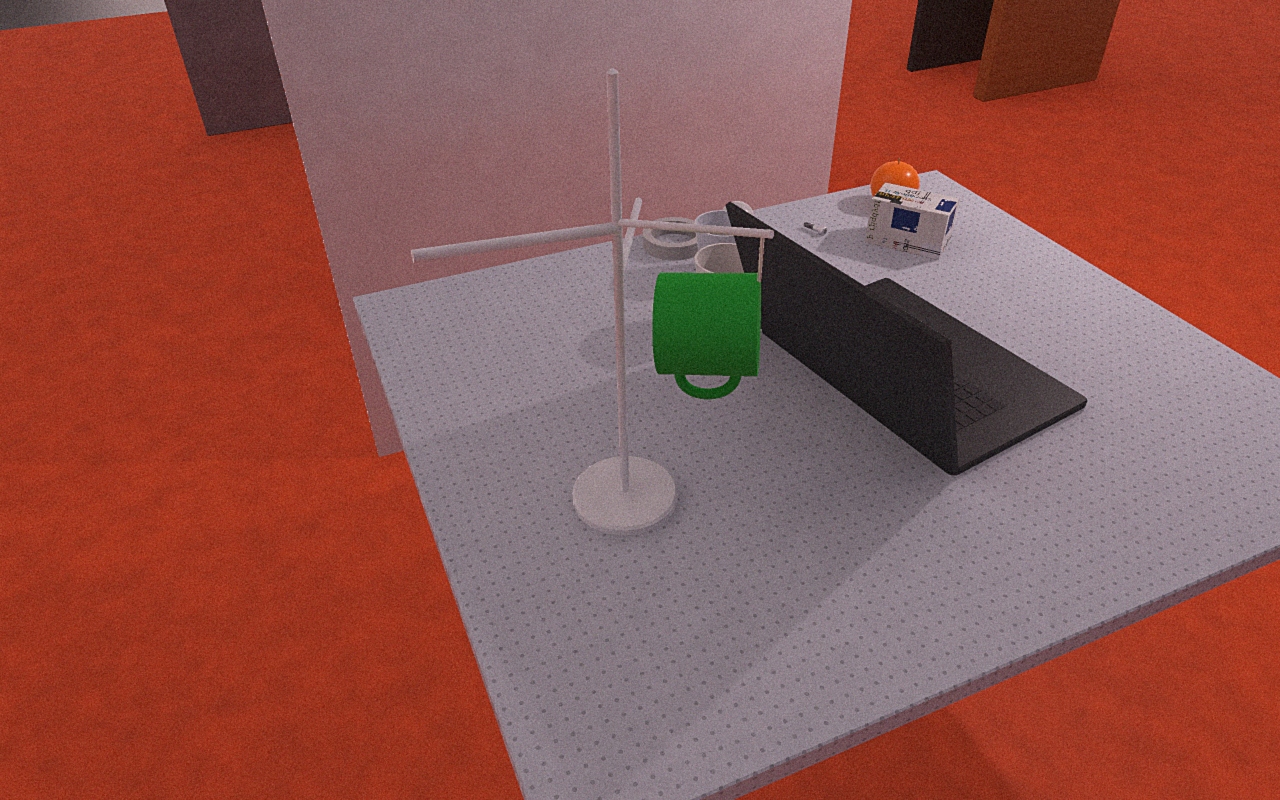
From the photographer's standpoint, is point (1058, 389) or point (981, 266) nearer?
point (1058, 389)

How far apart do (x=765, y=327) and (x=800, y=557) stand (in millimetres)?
404

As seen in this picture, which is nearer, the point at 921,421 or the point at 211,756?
the point at 921,421

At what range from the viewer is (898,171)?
1.53m

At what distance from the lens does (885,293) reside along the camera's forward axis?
1.34 meters

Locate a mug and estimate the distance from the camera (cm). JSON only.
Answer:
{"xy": [707, 328], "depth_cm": 73.4}

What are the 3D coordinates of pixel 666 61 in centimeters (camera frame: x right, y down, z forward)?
(5.1, -64.7, 173.0)

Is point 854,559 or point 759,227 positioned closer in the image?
point 854,559

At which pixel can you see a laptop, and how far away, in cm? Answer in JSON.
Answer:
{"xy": [901, 356], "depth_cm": 96.9}

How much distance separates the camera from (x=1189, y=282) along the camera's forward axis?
2.53 metres

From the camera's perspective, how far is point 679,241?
1.49 meters

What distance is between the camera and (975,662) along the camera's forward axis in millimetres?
848

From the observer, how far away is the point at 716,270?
4.260 feet

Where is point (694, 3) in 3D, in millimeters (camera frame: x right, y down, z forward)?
(102, -739, 1686)

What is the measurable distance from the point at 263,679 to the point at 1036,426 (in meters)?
1.29

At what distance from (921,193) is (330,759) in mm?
1301

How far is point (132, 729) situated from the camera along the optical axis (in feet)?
4.85

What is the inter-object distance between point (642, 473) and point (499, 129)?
2.969 ft

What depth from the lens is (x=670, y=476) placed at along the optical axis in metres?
1.03
